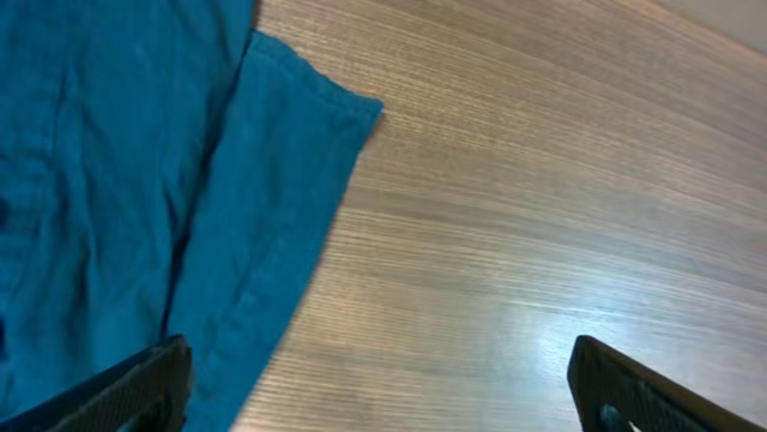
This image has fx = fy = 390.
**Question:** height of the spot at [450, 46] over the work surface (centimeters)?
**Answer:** 0.0 cm.

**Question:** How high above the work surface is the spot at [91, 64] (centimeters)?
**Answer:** 1.5 cm.

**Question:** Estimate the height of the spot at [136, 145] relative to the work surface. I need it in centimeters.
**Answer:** 1.6 cm.

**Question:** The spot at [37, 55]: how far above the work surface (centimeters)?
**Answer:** 2.0 cm.

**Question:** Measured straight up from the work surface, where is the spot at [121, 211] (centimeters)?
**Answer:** 1.8 cm.

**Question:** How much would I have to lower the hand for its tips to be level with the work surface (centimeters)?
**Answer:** 13.5 cm.

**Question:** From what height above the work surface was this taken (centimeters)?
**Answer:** 23.0 cm.

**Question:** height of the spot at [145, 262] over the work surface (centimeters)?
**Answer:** 1.8 cm.

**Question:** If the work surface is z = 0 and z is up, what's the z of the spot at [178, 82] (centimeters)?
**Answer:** 1.8 cm.

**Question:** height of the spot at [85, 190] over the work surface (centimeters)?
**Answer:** 1.9 cm.

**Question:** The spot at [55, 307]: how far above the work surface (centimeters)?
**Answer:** 2.7 cm.

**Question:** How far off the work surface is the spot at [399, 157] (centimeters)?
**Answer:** 0.0 cm.

